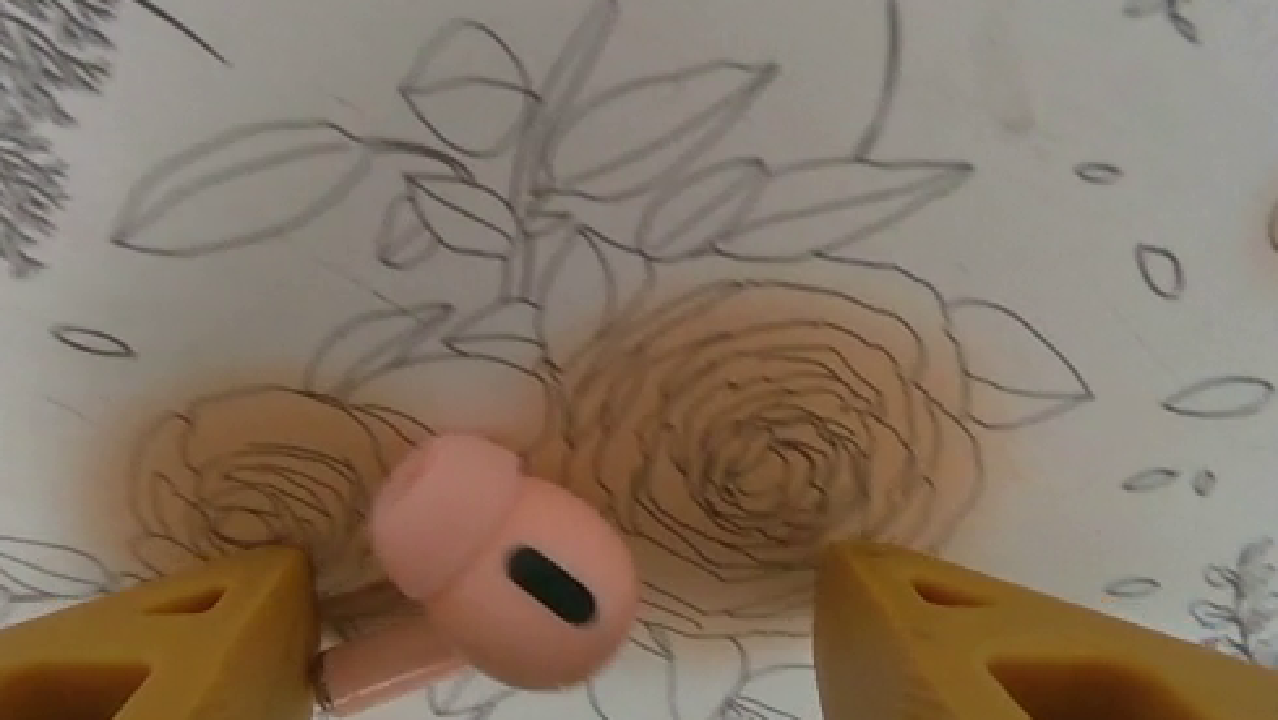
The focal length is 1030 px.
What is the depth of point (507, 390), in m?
0.084
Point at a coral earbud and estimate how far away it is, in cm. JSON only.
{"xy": [502, 570], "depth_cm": 8.0}
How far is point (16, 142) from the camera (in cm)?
7.4
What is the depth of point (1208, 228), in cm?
8.0
